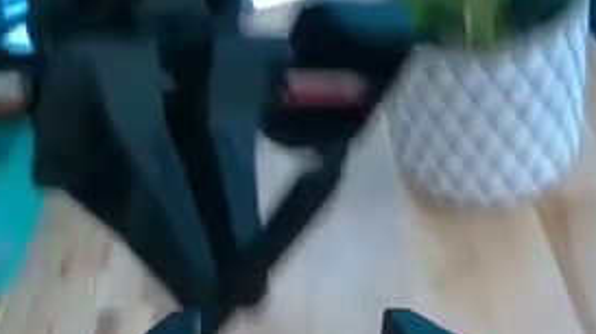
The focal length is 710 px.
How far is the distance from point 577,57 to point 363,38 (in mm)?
282

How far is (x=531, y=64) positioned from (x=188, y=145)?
0.951 ft

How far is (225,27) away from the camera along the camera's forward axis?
20.5 centimetres

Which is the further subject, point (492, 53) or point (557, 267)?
point (557, 267)

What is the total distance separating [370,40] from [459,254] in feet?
0.968

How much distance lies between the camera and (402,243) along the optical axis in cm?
49.9

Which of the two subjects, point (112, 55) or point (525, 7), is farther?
point (525, 7)

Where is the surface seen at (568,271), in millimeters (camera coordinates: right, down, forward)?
(168, 66, 454)

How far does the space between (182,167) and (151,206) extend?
0.016 m

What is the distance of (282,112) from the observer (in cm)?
21.5

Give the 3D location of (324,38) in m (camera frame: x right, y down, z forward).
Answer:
(0.007, -0.037, 0.210)

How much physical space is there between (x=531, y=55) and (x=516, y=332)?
16.3 centimetres

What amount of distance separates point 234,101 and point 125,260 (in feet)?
1.235

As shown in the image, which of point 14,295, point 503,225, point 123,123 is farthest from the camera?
point 14,295

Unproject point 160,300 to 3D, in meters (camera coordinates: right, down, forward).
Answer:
(-0.100, 0.097, 0.505)

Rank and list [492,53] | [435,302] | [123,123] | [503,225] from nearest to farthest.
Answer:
[123,123] → [492,53] → [435,302] → [503,225]

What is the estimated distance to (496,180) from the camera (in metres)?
0.484

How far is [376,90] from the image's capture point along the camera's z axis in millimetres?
219

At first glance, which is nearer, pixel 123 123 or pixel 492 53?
pixel 123 123

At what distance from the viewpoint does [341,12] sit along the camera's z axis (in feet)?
0.715

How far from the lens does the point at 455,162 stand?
0.481m

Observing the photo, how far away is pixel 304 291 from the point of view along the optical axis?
1.587 ft

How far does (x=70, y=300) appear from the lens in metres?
0.524
